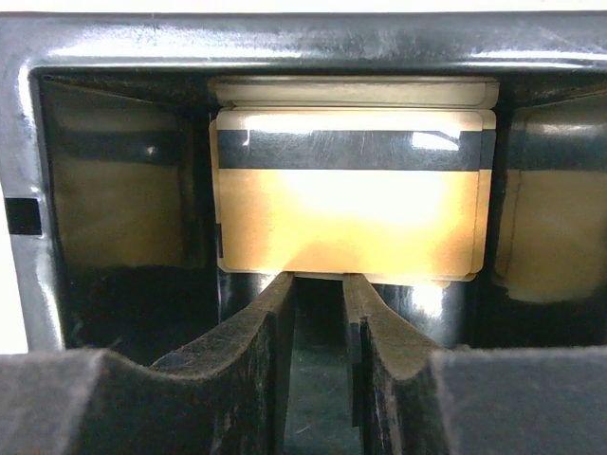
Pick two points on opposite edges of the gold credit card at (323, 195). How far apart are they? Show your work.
Physical size: about 9.0 cm
Edge pixels: (215, 195), (488, 195)
Size in the image = 488 - 215 = 273 px
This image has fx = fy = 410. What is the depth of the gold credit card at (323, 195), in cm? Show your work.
Distance = focal length * physical size / size in the image = 410 * 9.0 / 273 = 13.5 cm
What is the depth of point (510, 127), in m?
0.120
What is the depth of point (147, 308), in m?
0.106
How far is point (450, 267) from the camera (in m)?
0.140
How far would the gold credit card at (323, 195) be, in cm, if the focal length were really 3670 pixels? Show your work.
Distance = focal length * physical size / size in the image = 3670 * 9.0 / 273 = 121.0 cm
